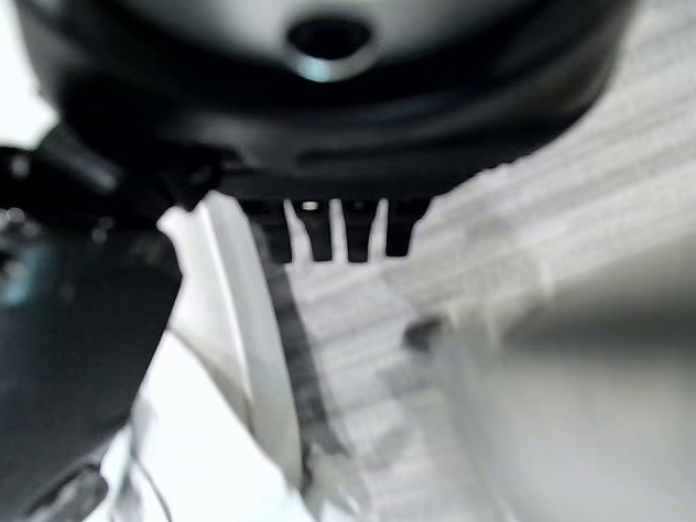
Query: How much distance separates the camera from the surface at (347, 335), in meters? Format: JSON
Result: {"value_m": 0.650}
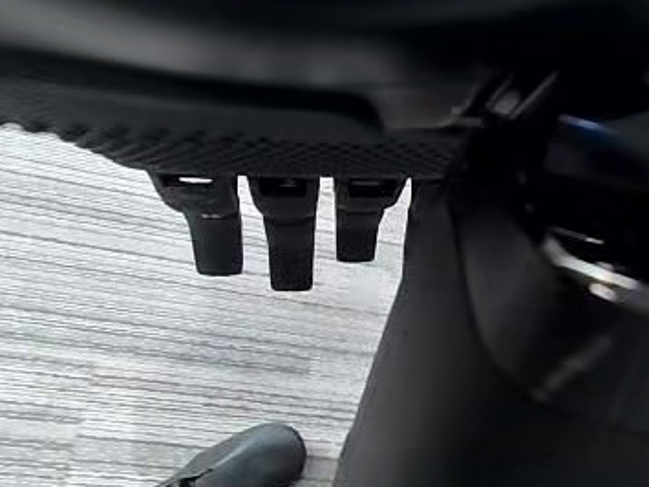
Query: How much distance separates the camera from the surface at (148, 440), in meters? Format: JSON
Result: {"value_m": 0.562}
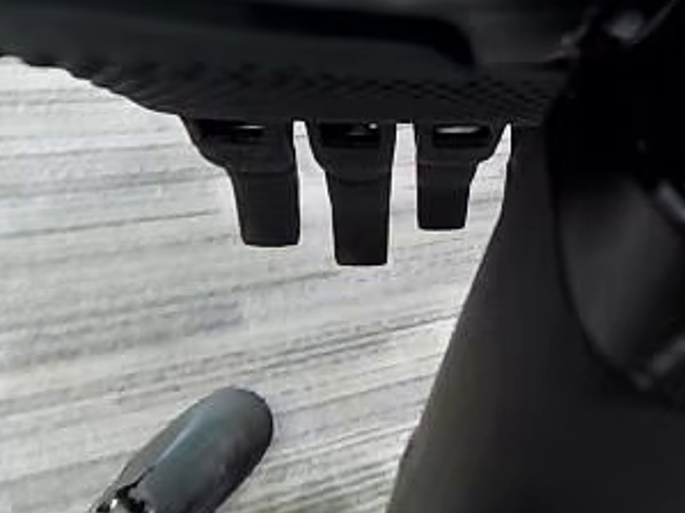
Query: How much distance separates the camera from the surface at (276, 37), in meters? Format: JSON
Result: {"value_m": 0.066}
